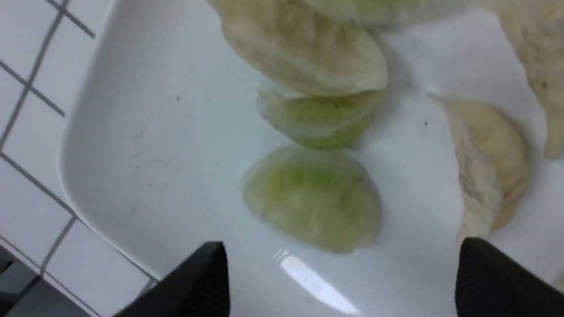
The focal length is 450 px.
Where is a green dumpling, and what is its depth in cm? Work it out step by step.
Position in the image: (311, 196)
Endpoints: (247, 172), (382, 217)
Apparent size = sqrt((382 - 247)^2 + (217 - 172)^2) = 142 px
Physical size: about 6.0 cm
Depth = focal length * physical size / apparent size = 450 * 6.0 / 142 = 19.0 cm
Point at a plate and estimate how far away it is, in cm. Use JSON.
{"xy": [143, 134], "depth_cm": 19.6}
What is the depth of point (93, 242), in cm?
22.6
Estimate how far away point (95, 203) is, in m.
0.203
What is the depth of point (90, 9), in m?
0.187
